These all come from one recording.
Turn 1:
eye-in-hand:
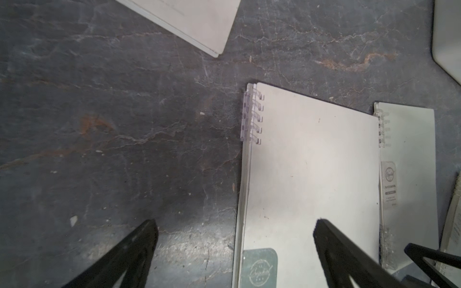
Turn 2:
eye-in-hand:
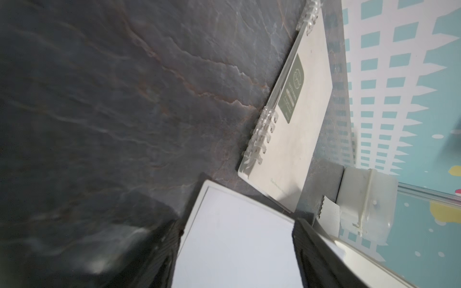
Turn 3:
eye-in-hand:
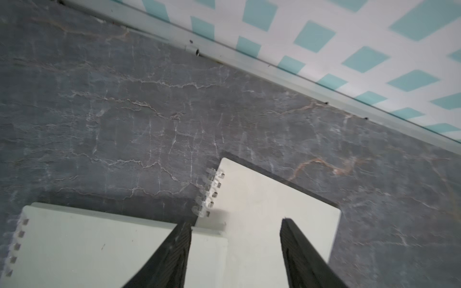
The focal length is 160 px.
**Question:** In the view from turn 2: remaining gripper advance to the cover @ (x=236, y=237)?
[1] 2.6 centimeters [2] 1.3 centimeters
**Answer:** [1]

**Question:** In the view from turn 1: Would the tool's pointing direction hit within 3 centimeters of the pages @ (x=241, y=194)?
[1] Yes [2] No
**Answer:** [1]

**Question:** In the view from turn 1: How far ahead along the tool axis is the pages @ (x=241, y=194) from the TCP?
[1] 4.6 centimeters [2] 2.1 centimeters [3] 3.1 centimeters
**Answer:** [1]

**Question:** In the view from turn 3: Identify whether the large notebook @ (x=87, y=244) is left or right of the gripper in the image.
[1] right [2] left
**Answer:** [2]

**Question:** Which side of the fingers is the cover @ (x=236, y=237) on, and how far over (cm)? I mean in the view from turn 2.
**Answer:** 0.3 centimeters to the right

